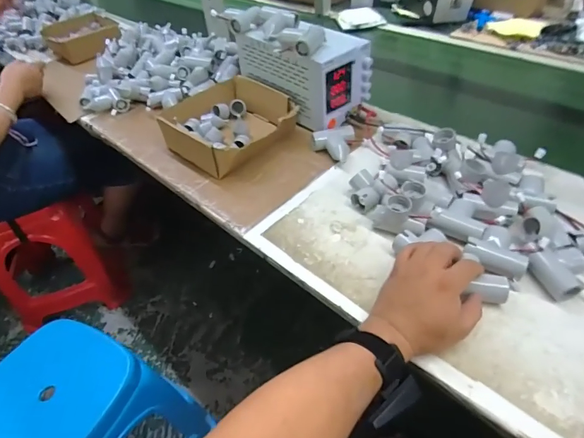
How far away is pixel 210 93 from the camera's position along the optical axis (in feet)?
2.77

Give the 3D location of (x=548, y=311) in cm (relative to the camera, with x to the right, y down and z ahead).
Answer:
(30.8, 11.1, 45.7)

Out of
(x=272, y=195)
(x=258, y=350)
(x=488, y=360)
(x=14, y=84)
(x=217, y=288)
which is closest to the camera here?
(x=488, y=360)

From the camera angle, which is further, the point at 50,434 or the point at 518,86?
the point at 518,86

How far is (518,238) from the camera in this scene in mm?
528

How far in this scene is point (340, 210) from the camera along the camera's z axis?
61.1 cm

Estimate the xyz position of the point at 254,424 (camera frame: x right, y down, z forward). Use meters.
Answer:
(-0.029, 0.158, 0.293)

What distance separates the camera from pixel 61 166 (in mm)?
1095

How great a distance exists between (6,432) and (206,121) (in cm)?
67.7

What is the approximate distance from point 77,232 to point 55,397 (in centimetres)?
64.8

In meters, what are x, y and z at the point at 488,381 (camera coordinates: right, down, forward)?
(0.211, 0.175, 0.410)

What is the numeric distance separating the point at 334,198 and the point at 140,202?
1.01 meters

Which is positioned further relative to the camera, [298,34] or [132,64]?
[132,64]

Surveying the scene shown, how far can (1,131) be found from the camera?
88.3 cm

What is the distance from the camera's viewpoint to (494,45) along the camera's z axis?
103.0cm

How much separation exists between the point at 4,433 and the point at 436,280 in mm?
791

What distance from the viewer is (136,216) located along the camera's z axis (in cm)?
144.0

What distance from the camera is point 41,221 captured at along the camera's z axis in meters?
1.16

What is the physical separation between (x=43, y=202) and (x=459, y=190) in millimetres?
1130

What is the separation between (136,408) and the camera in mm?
774

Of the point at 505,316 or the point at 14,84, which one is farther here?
the point at 14,84

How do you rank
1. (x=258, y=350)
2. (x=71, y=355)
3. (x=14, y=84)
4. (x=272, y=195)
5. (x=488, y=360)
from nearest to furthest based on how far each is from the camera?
(x=488, y=360) < (x=272, y=195) < (x=71, y=355) < (x=14, y=84) < (x=258, y=350)

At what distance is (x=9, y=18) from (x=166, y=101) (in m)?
1.10
